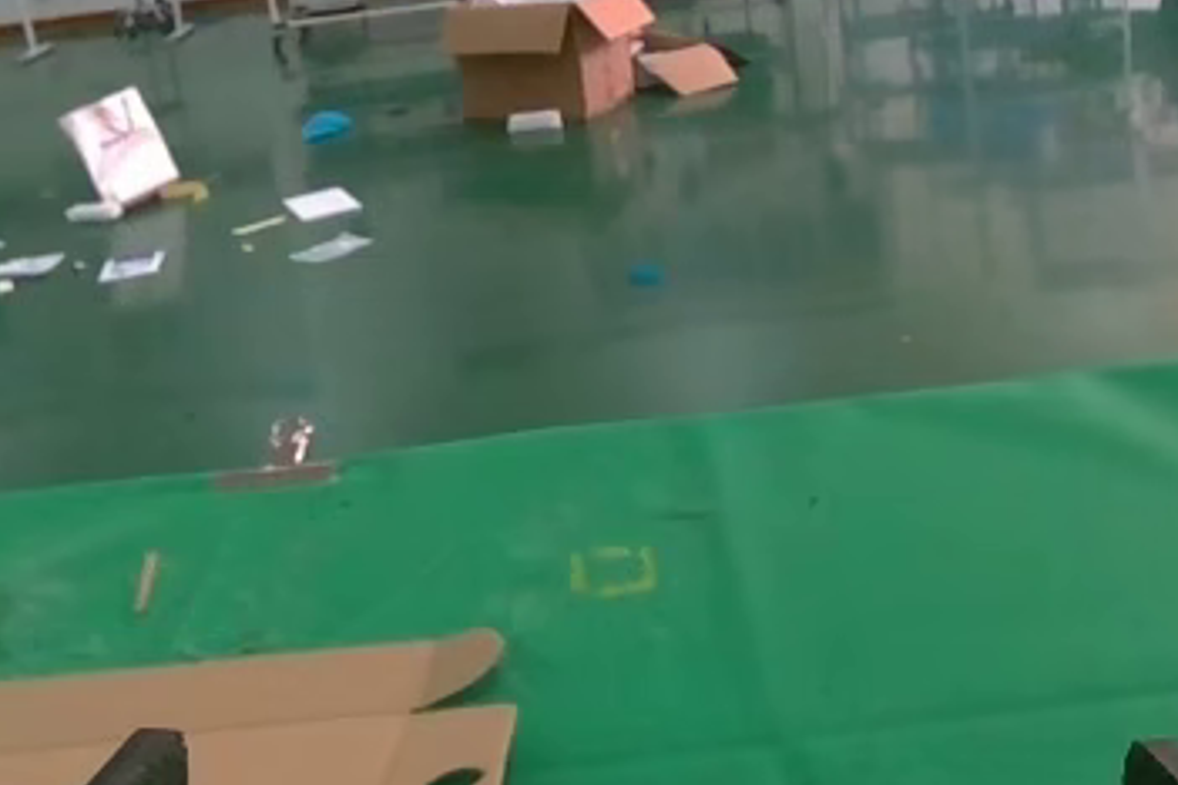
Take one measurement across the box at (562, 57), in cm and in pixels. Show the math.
Actual span ≈ 57.0 cm
Opposite edges: (461, 70), (634, 48)
Span in pixels = sqrt((634 - 461)^2 + (70 - 48)^2) = 174 px
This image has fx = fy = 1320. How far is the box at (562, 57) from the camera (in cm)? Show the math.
Distance from the camera = focal length * actual span / span in pixels = 1320 * 57.0 / 174 = 432.4 cm
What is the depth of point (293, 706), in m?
0.55
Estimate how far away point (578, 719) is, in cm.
52.5
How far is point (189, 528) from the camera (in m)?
0.71
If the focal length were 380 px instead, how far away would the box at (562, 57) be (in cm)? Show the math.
Distance from the camera = focal length * actual span / span in pixels = 380 * 57.0 / 174 = 124.5 cm
